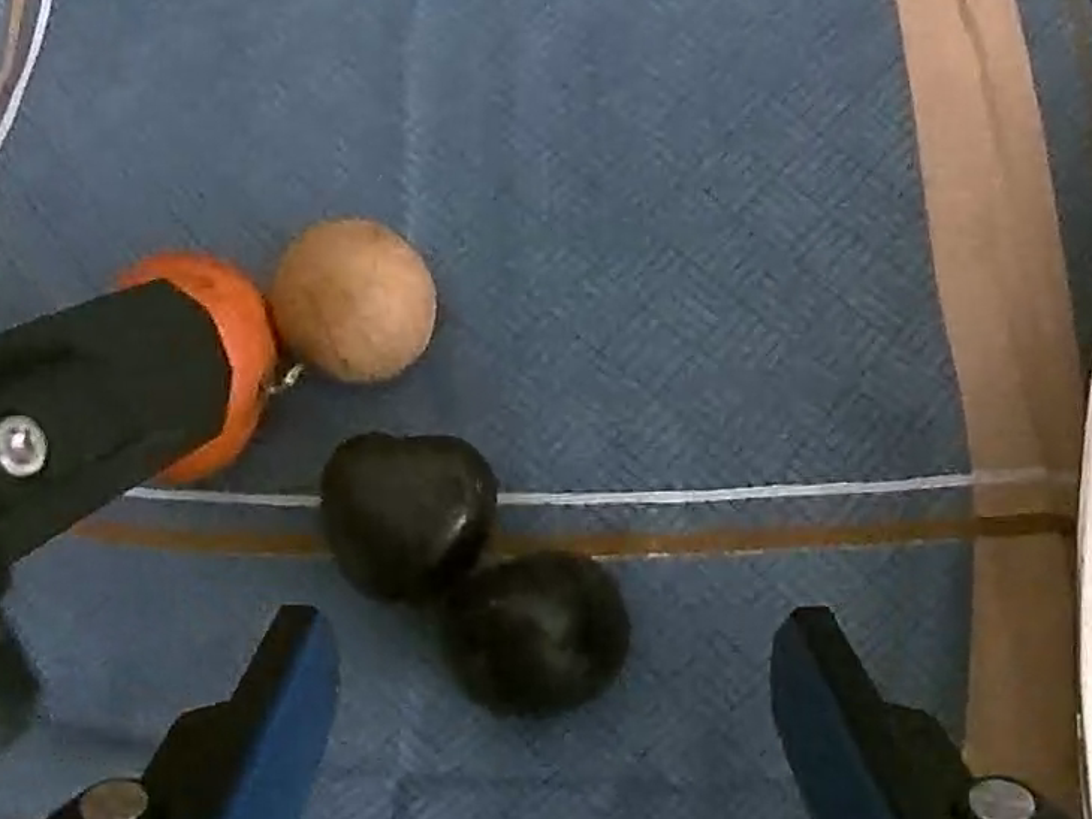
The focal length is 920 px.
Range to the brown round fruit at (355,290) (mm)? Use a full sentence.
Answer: In camera coordinates, the brown round fruit at (355,290) has a depth of 131mm.
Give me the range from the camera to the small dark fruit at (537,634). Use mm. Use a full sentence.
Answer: From the viewpoint of this photo, the small dark fruit at (537,634) is 116mm away.
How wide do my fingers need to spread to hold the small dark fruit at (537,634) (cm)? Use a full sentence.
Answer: The real width of the small dark fruit at (537,634) is roughly 2.5cm.
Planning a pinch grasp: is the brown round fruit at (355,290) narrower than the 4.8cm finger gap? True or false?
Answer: True
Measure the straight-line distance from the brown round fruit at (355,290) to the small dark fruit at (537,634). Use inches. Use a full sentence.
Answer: The brown round fruit at (355,290) and the small dark fruit at (537,634) sit about 2.2in from each other.
